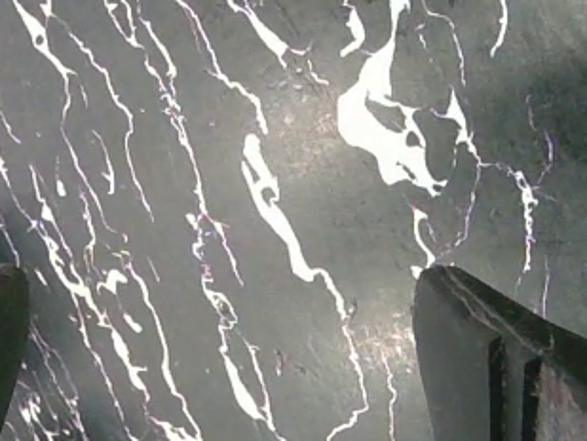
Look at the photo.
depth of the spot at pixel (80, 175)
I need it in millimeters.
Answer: It's roughly 317 millimeters from the lens.
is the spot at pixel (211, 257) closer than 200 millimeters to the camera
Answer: no
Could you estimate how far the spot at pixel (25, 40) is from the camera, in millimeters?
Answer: Close to 311 millimeters.
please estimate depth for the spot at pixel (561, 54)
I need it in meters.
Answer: About 0.176 meters.
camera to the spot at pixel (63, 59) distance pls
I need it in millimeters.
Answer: Roughly 299 millimeters from the viewpoint.
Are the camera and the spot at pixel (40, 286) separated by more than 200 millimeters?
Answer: yes
